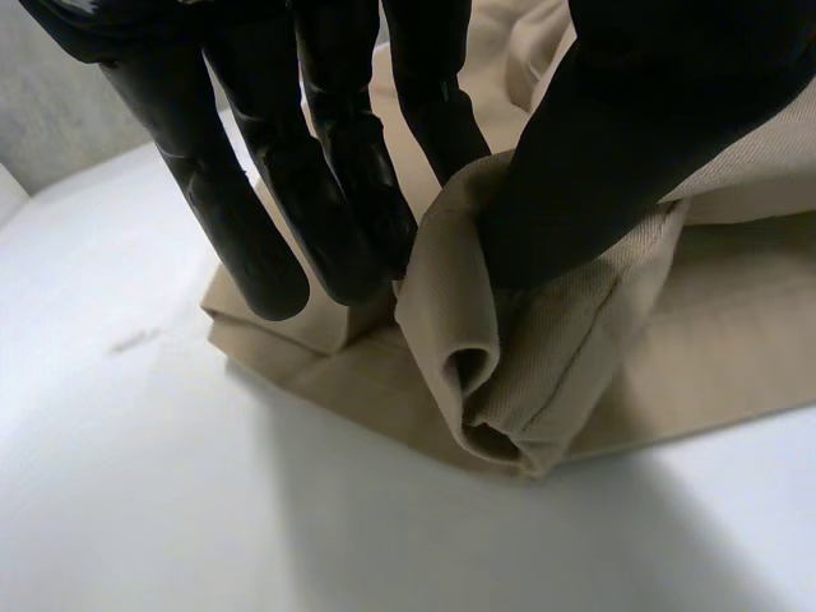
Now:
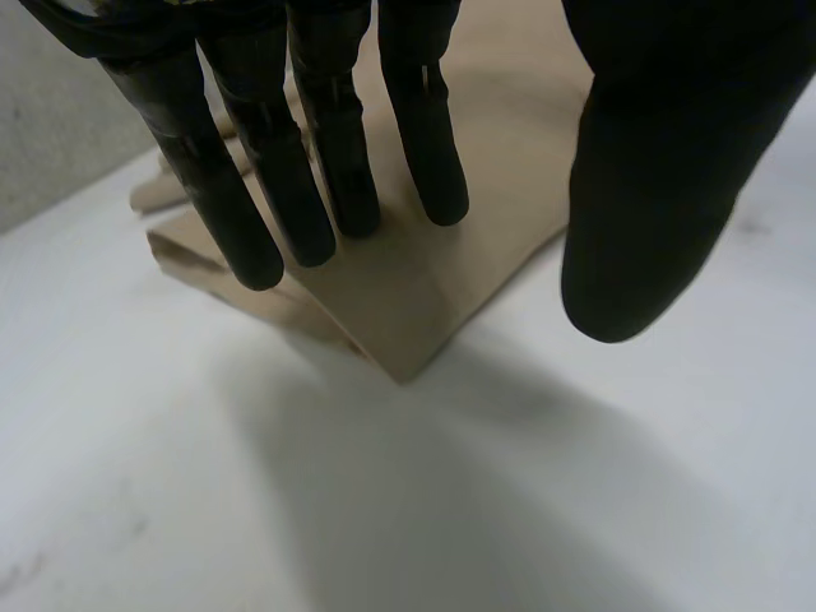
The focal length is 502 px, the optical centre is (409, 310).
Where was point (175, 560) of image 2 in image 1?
[227, 351]
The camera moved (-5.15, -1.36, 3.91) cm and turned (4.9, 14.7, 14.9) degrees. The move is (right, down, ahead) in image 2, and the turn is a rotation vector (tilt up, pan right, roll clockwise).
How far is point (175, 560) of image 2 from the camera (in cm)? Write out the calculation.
Match in image 1: (227, 351)
Lens distortion: small
Corrected for the turn = (227, 351) rotated by (-4.9, -14.7, -14.9) degrees = (86, 474)
Shift in x = 86 − 175 = -89 px
Pixels from centre = 86 − 409 = -323 px
Depth = (focal length × move right − pixels from centre × move ahead) ÷ shift = (502 × (-5.15) − (-323) × 3.91) ÷ (-89) = (-2585.3 − (-1262.93)) ÷ (-89) = -1322.37 ÷ (-89) = 14.9 cm
